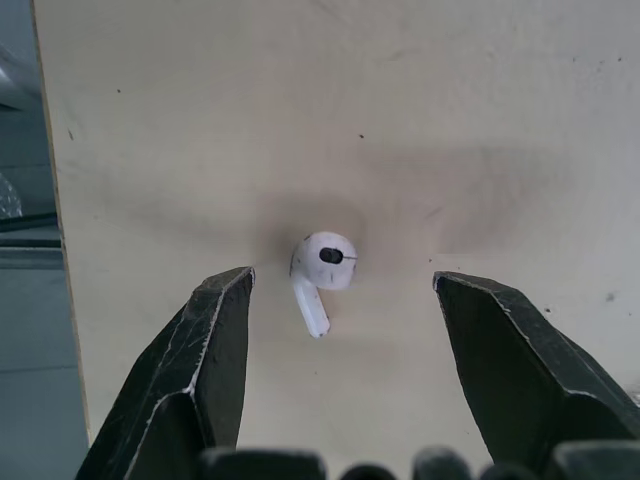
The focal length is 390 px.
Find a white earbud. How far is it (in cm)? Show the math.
Pixel: (323, 260)
Endpoints: (302, 311), (336, 234)
Size in the image = √((336 - 302)² + (311 - 234)²) = 84 px
Physical size ≈ 2.3 cm
Depth = focal length · physical size / size in the image = 390 · 2.3 / 84 = 10.7 cm
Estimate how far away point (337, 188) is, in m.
0.099
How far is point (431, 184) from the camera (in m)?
0.100
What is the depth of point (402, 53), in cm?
9.0
